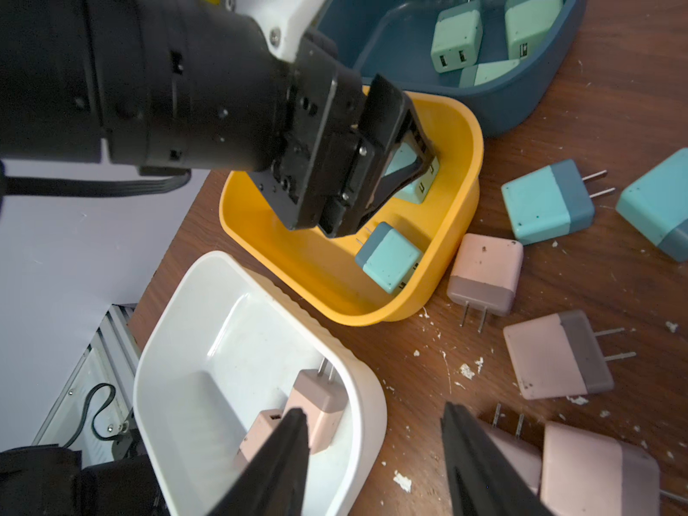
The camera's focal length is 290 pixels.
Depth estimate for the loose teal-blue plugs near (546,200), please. 0.184 metres
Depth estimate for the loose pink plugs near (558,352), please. 0.155 metres
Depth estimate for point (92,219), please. 0.459 metres
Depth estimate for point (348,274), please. 0.283 metres
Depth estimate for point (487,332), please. 0.201 metres
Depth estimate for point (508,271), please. 0.184 metres
